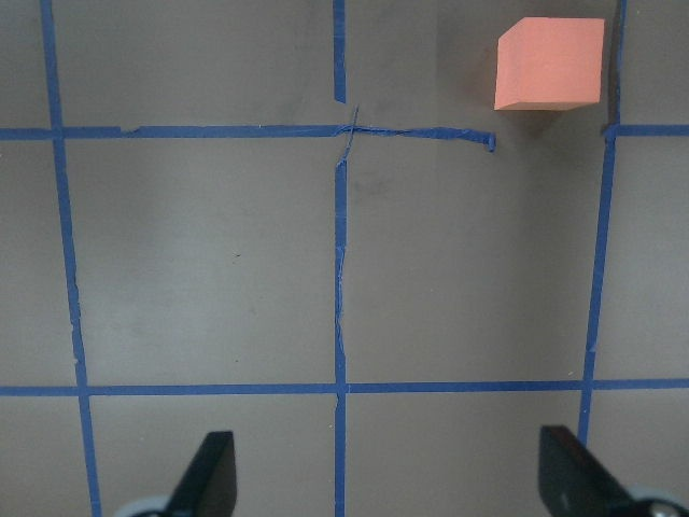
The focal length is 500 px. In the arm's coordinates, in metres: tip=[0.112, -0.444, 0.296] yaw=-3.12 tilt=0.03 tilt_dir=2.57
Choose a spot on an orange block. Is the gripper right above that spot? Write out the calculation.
Orange block: at (549, 56)
Going straight down, the gripper lands at: (354, 283)
Error right in the image ≈ 0.146 m
Error up in the image ≈ 0.178 m
Image right, in the arm's axes = (cos(yaw), sin(yaw)) = (cos(-3.12), sin(-3.12)) = (-1.000, -0.022)
Image up, in the arm's axes = (-sin(yaw), cos(yaw)) = (0.022, -1.000)
Move = error right * image right + error up * image up = 0.146 * (-1.000, -0.022) + 0.178 * (0.022, -1.000) = (-0.142, -0.181) m
New position = tip + move = (0.112, -0.444) + (-0.142, -0.181) = (-0.030, -0.625) m
Length of the move = sqrt((-0.142)^2 + (-0.181)^2) = 0.230 m
Lined up (within 0.02 m)? 0.230 >= 0.02, so no
